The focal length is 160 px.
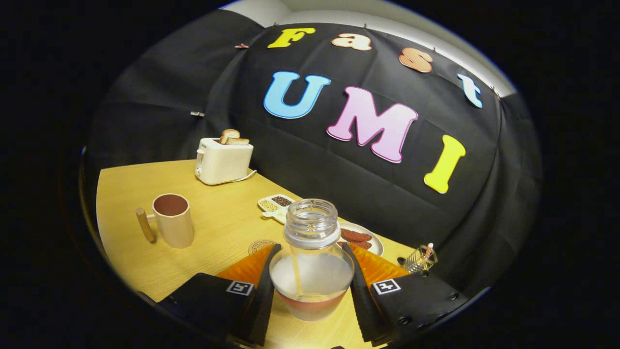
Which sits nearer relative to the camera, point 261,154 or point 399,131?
point 399,131

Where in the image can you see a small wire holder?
[420, 260]

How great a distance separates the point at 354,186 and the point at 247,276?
2.062 feet

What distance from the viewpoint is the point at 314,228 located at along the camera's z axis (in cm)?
8.5

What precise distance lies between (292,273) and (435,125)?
2.646 feet

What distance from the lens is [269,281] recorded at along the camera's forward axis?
0.081 metres

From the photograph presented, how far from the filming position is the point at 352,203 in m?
0.681

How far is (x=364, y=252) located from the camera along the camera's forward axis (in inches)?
4.61

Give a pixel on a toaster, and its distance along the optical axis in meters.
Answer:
[223,161], 0.476 meters

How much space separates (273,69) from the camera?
0.682 metres

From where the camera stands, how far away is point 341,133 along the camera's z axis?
25.50 inches

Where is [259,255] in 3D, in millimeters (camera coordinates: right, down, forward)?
(-45, 71, 113)

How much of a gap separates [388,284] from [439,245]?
0.896 meters

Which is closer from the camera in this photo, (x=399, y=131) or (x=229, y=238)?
(x=229, y=238)

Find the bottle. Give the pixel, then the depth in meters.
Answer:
(311,271), 0.085 meters

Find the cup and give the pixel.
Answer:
[173,220]

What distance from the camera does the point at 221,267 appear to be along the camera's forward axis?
210 mm

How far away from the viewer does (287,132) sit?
2.345 feet

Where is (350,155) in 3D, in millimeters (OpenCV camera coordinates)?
(156, -122, 652)

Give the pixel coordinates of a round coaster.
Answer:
[259, 246]

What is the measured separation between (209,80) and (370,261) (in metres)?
1.354

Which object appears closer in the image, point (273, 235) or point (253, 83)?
point (273, 235)

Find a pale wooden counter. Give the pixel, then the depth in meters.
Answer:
(218, 228), 0.315 meters
